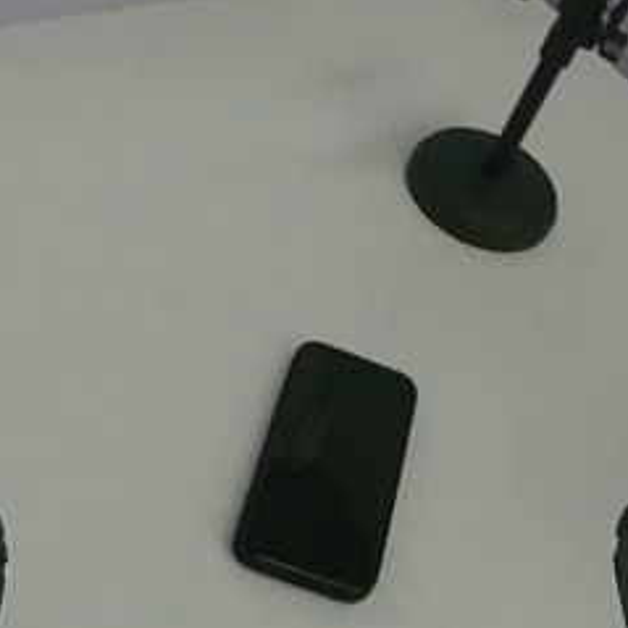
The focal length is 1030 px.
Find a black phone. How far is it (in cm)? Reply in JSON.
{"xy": [327, 474], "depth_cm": 54.0}
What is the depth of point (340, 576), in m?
0.508
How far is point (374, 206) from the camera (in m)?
0.686
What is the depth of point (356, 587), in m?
0.508
